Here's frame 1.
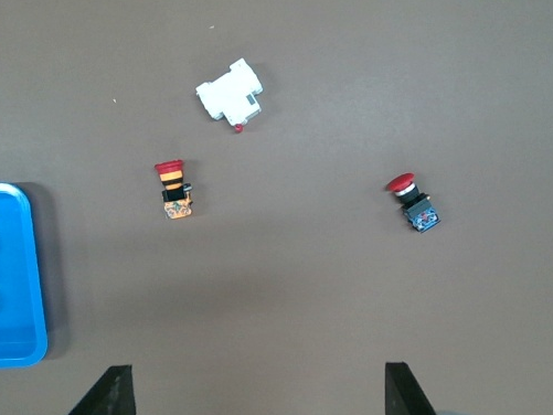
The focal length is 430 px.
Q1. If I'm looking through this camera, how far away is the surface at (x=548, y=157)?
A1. 58.3 centimeters.

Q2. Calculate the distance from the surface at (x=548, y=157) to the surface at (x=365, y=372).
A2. 40.3 centimeters.

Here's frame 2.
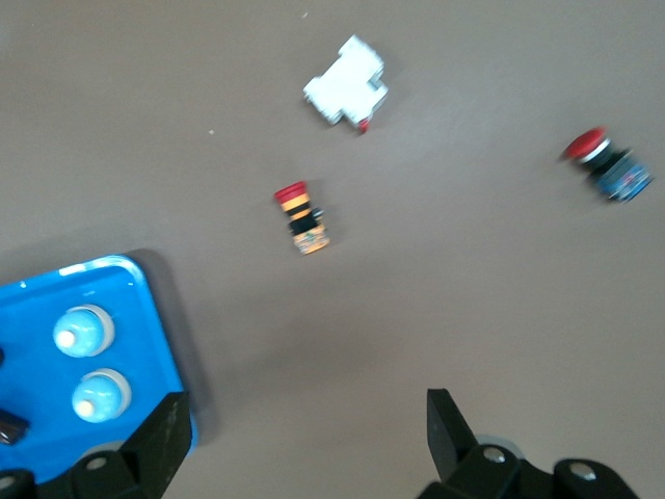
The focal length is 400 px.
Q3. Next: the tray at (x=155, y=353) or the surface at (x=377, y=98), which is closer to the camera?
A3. The surface at (x=377, y=98).

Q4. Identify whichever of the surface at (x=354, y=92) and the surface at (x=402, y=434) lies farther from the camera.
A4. The surface at (x=402, y=434).

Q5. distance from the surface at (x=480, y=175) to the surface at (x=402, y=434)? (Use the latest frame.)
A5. 32.3 centimeters.

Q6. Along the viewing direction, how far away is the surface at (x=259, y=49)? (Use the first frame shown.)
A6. 58.4 centimeters.

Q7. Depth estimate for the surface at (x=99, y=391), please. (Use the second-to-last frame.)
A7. 12.8 centimeters.

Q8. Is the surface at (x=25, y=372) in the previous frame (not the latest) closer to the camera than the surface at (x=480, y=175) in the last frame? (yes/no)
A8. No.

